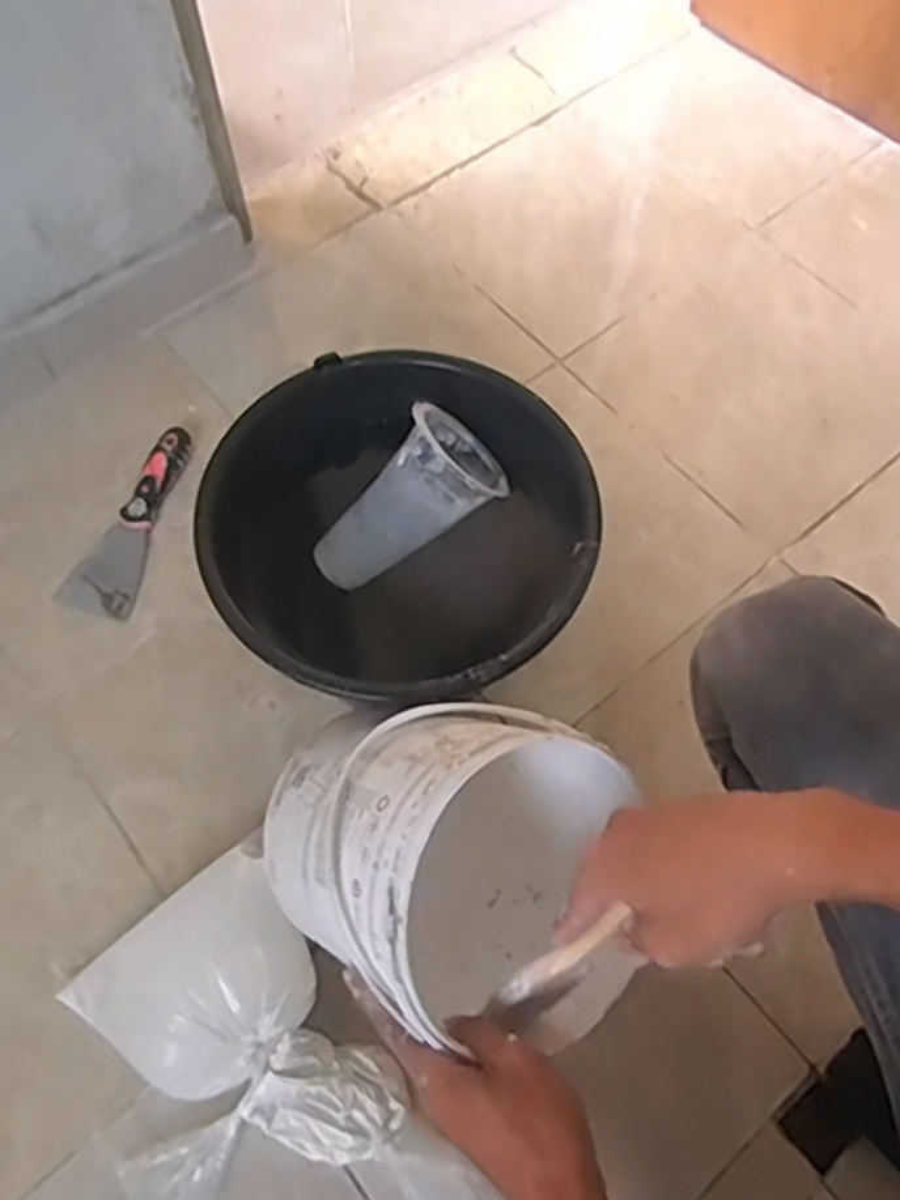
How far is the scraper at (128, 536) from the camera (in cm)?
82.3
